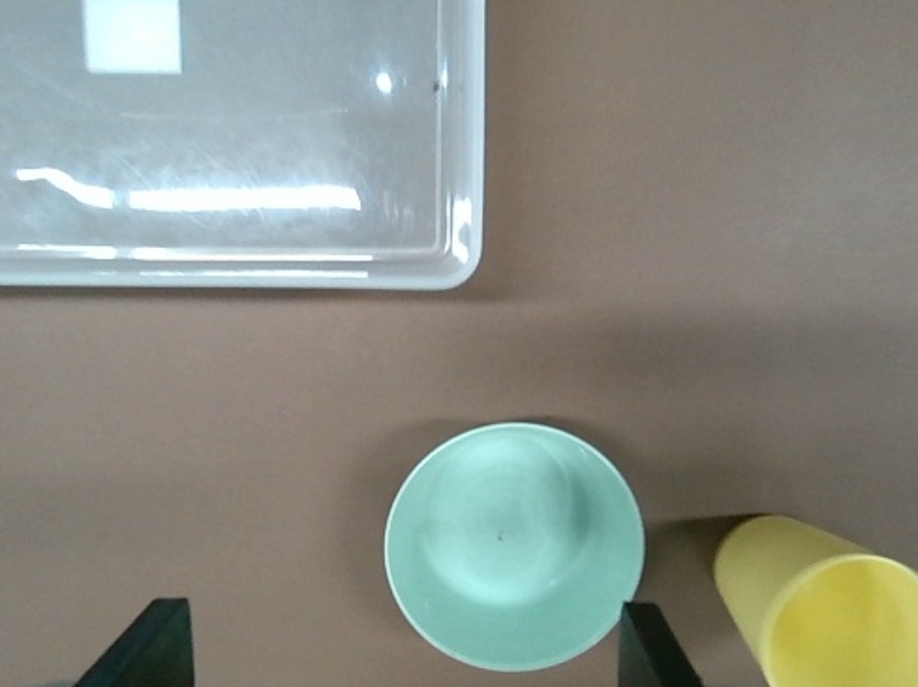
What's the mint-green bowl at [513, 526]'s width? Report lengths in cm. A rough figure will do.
It's about 12 cm across.

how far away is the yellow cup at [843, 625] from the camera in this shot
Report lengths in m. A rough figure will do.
Its depth is about 0.34 m.

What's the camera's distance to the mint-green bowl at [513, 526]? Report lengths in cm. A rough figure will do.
The camera is 38 cm from the mint-green bowl at [513, 526].

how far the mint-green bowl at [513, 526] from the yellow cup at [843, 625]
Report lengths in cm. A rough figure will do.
Best guess: 16 cm.

